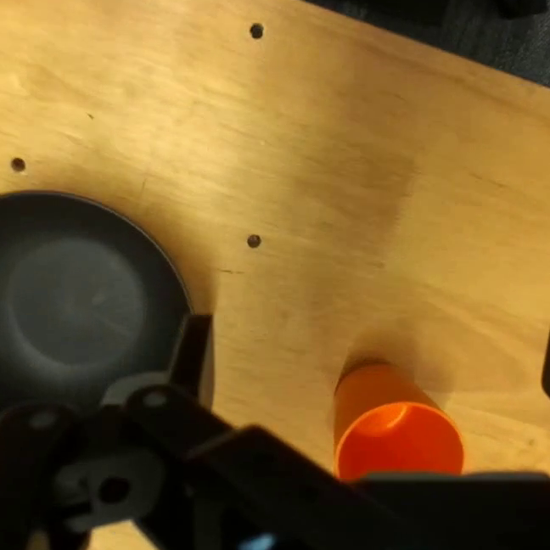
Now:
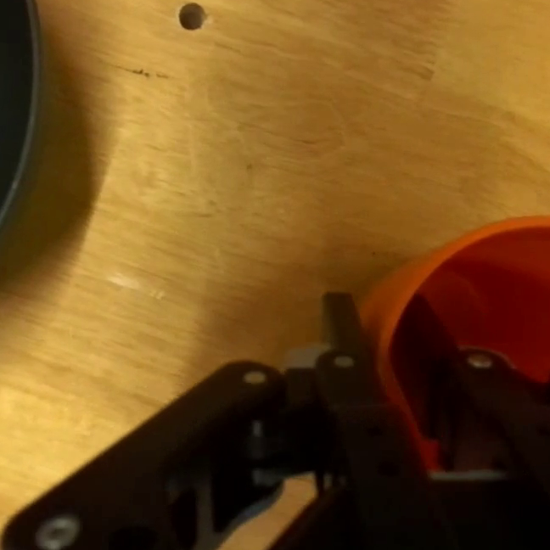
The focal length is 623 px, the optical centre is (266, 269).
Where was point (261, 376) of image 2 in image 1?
on the gripper
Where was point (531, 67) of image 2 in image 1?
[439, 259]
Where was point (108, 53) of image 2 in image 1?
[209, 262]
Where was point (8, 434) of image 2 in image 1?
hidden
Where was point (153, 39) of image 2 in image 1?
[233, 254]
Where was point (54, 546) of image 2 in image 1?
on the gripper
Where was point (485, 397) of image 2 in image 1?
on the gripper
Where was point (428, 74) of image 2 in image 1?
[381, 265]
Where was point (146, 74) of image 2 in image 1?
[230, 271]
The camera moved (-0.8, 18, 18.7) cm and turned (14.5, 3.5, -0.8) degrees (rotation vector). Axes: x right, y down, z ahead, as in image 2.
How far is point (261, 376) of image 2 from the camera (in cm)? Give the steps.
Same point in image 1: it moves with the camera, so can't triangulate
Depth ≈ 12.0 cm
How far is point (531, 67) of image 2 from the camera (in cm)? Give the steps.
Same point in image 1: (439, 259)
Lens distortion: small
Without the rotation = (439, 259) rotated by (-14.5, -3.5, 0.8) degrees = (402, 421)
Shift in y = 421 − 67 = 354 px
Pixels from centre = 421 − 269 = 152 px
Depth = (focal length × move down − pixels from centre × move ahead) / shift = (623 × 18 − 152 × 18.7) / 354 = (11214 − 2842.4) / 354 = 8371.6 / 354 = 23.6 cm
